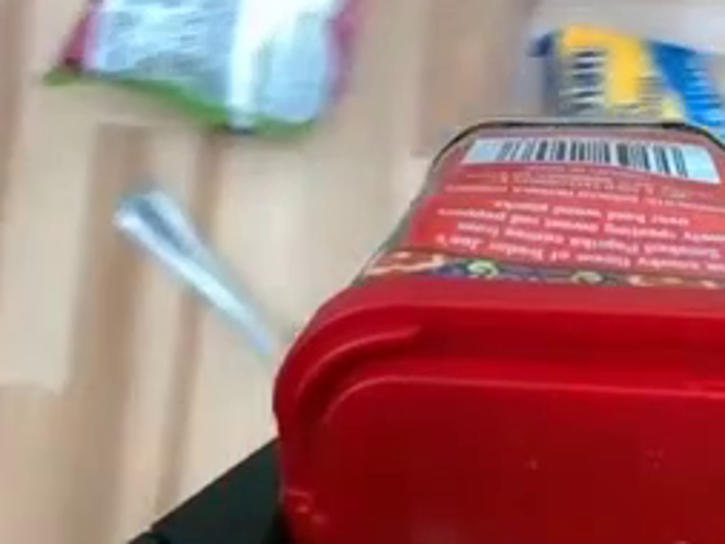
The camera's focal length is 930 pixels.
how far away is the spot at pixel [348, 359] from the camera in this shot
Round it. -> roughly 7 centimetres
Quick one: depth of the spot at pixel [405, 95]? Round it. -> roughly 39 centimetres
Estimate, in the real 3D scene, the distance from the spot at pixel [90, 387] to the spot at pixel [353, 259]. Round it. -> roughly 12 centimetres
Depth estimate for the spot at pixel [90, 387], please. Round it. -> roughly 39 centimetres
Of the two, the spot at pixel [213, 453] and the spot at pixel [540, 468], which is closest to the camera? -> the spot at pixel [540, 468]
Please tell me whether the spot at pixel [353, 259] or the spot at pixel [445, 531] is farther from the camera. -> the spot at pixel [353, 259]
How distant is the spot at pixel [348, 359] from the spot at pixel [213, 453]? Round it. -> roughly 33 centimetres
